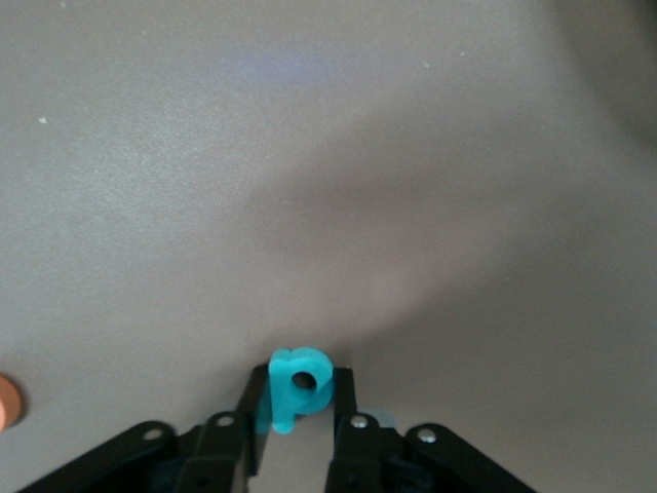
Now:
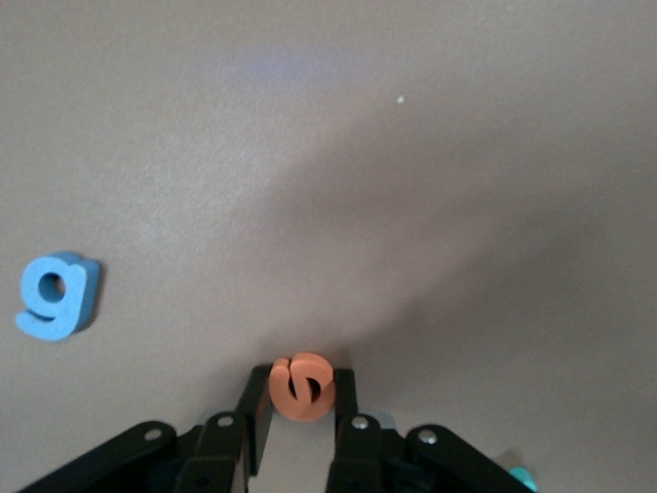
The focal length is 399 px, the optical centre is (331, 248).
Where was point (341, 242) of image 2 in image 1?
[6, 260]
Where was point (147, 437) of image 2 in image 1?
on the gripper
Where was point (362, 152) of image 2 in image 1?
[19, 172]
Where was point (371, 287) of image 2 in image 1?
[39, 304]
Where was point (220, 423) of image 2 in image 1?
on the gripper
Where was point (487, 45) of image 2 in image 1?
[134, 71]
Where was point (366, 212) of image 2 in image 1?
[28, 231]
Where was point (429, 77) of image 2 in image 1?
[79, 100]
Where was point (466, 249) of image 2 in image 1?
[129, 272]
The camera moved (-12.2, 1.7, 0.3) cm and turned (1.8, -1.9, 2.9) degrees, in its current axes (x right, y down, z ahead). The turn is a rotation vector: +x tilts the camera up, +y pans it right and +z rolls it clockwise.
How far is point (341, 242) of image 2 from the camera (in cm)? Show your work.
Same point in image 1: (6, 260)
Lens distortion: small
With the camera's turn undone = (6, 260) rotated by (-1.8, 1.9, -2.9) degrees = (28, 288)
Parallax in x = 28 − 341 = -313 px
Pixels from centre = 28 − 331 = -303 px
Depth = (focal length × move right − pixels from centre × move ahead) ÷ parallax = (399 × (-12.2) − (-303) × 0.3) ÷ (-313) = (-4867.8 − (-90.9)) ÷ (-313) = -4776.9 ÷ (-313) = 15.3 cm
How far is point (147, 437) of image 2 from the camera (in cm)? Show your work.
Same point in image 1: it moves with the camera, so can't triangulate
Estimated depth ≈ 10.8 cm
